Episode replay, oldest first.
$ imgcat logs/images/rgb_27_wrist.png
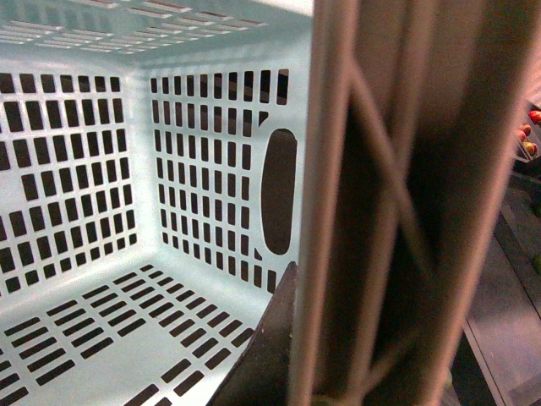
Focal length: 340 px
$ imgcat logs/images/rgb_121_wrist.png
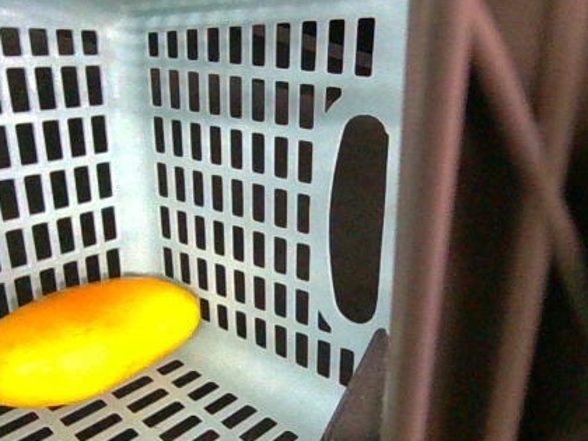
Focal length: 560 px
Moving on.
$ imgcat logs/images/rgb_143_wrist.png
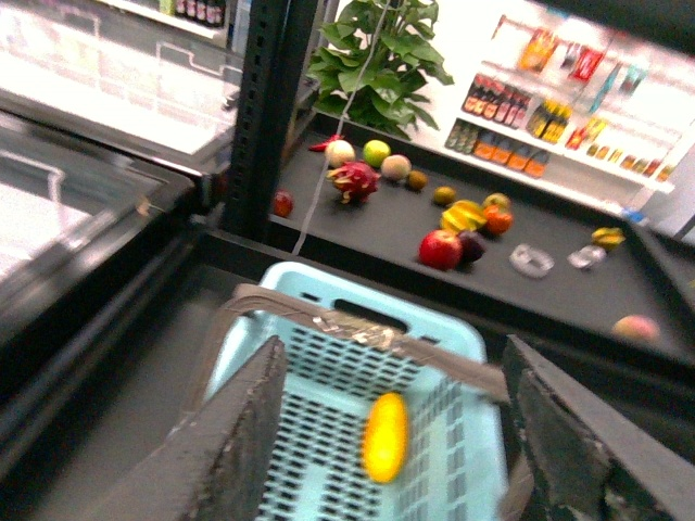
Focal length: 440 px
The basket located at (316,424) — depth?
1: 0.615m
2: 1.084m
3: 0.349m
1
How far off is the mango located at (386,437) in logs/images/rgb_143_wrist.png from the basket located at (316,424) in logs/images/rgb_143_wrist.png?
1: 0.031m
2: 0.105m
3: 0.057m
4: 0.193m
2
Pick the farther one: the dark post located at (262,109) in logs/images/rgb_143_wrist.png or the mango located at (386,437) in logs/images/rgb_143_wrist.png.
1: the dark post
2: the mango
1
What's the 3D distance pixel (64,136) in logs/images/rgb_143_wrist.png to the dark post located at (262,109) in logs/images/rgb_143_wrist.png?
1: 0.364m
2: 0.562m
1
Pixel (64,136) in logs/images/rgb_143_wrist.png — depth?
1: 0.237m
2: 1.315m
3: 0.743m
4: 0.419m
3
